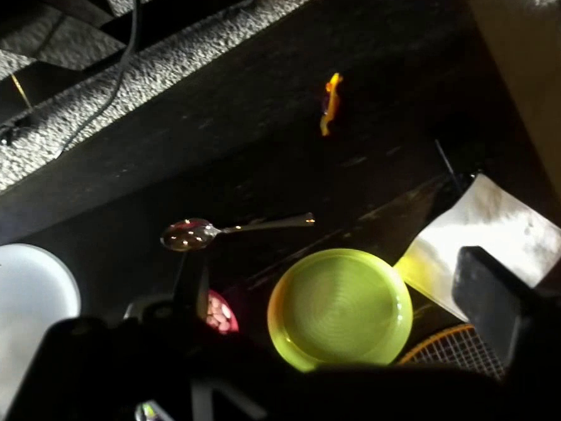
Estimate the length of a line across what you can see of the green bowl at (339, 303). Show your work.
Real span ≈ 19.1 cm
Edges: (267, 314), (410, 302)
Apparent span = sqrt((410 - 267)^2 + (314 - 302)^2) = 144 px
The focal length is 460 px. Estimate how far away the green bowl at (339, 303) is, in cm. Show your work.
Depth = focal length * real span / apparent span = 460 * 19.1 / 144 = 61.0 cm
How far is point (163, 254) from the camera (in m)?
0.62
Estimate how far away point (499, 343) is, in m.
0.13
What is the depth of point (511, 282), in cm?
13.1
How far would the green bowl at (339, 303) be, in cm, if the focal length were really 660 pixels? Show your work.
Depth = focal length * real span / apparent span = 660 * 19.1 / 144 = 87.5 cm
